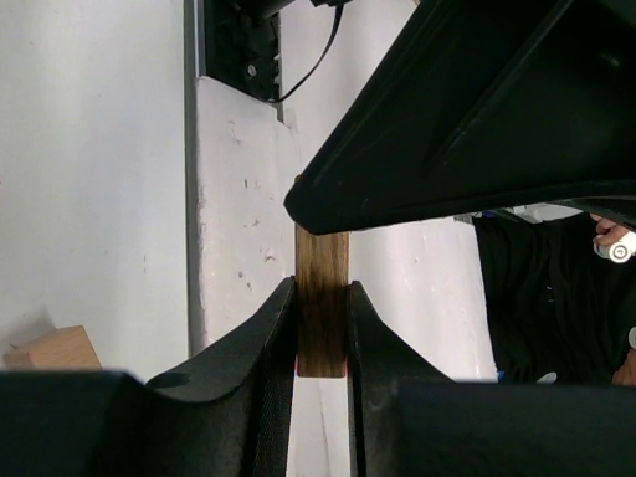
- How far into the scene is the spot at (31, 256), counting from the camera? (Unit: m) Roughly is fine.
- Roughly 0.28 m.
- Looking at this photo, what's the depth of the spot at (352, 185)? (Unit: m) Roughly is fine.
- Roughly 0.12 m.
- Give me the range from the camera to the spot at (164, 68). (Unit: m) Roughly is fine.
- Roughly 0.37 m.
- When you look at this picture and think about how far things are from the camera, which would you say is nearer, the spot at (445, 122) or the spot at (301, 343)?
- The spot at (445, 122).
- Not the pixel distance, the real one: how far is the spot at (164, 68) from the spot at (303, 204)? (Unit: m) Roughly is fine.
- Roughly 0.30 m.
